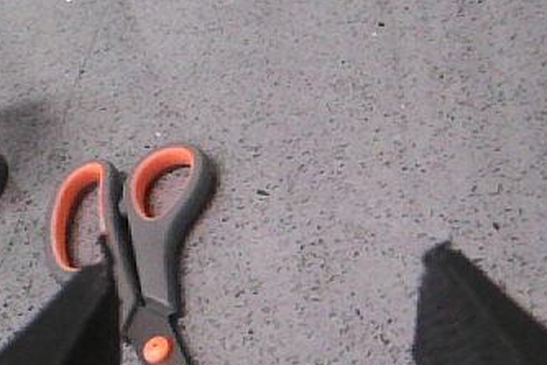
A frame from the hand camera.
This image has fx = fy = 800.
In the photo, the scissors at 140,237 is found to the left of the gripper.
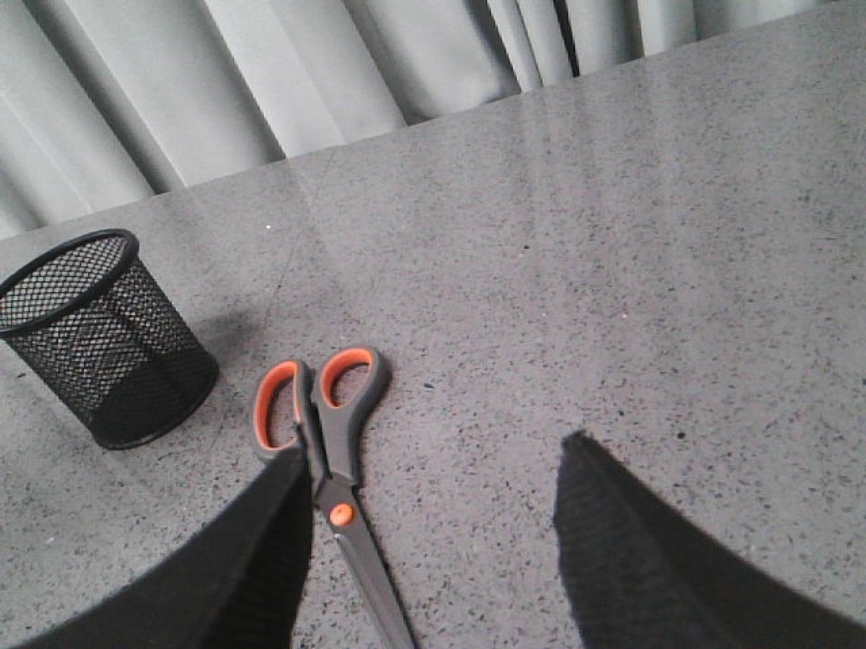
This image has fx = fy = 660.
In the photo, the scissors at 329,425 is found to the left of the gripper.
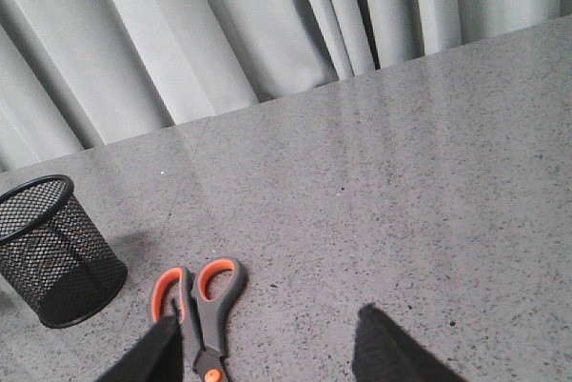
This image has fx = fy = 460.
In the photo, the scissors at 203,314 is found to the left of the gripper.
